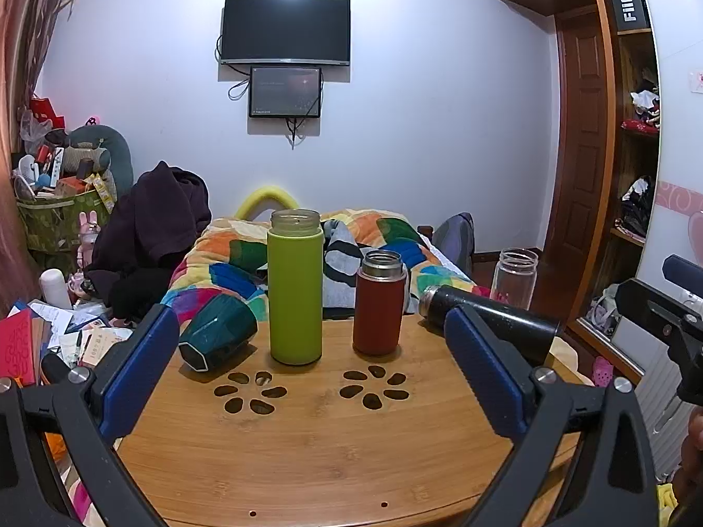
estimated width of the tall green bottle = 0.060 meters
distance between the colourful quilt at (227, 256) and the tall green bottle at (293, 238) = 0.609 meters
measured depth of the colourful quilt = 0.892 meters
